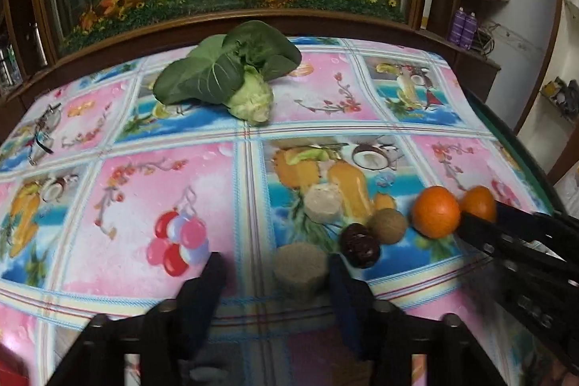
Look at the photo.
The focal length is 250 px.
- Which is nearer to the camera, would you say: the stubby tan cylinder @ column 299, row 270 or the paler cylinder @ column 323, row 202?
= stubby tan cylinder
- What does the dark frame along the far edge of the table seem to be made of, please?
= Wood
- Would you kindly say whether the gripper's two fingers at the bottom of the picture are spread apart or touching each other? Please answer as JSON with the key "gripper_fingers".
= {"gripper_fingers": "spread apart"}
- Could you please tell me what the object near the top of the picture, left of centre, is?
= A leafy green vegetable
